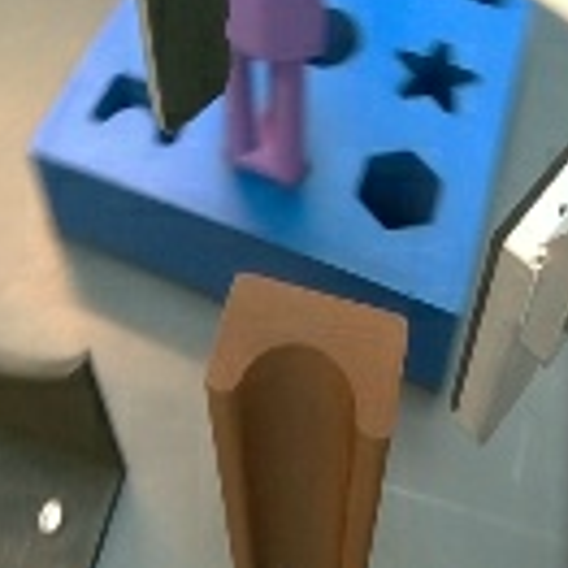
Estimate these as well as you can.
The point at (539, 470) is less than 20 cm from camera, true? no
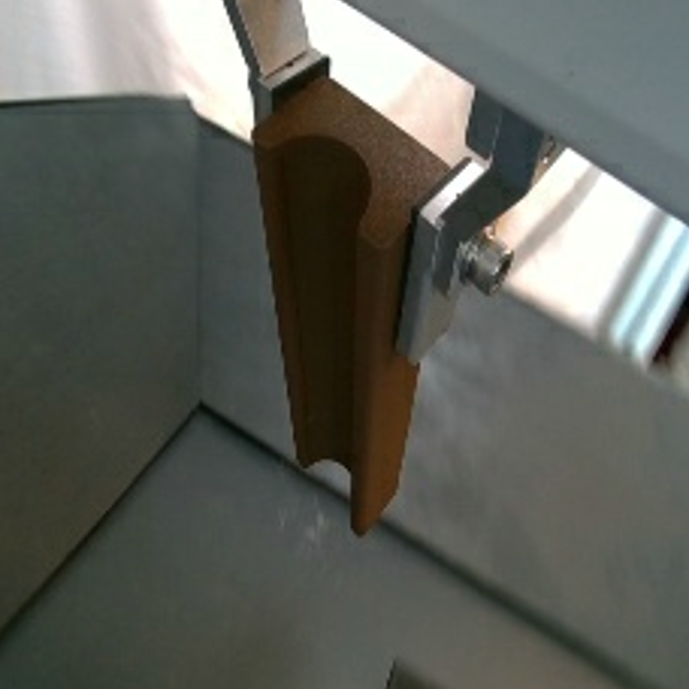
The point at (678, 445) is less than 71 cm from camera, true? yes
